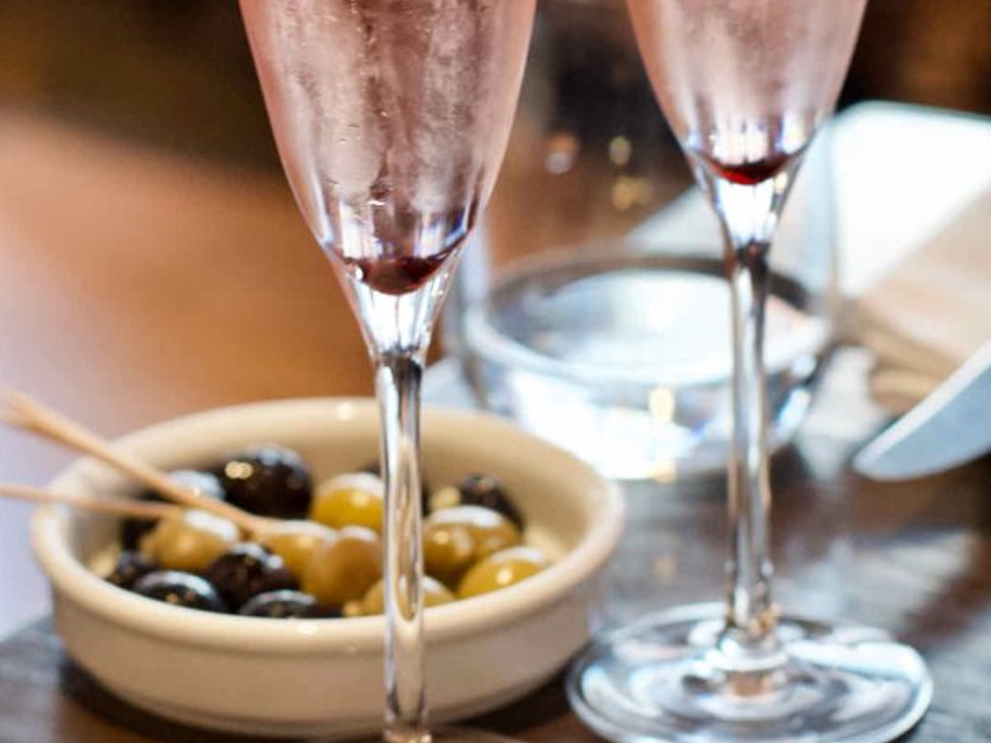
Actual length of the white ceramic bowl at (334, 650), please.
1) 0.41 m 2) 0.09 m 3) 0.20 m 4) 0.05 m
2
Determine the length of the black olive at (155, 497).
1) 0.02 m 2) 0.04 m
1
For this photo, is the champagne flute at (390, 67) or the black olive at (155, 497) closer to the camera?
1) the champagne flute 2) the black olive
1
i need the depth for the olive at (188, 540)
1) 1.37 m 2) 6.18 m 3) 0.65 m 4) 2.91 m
3
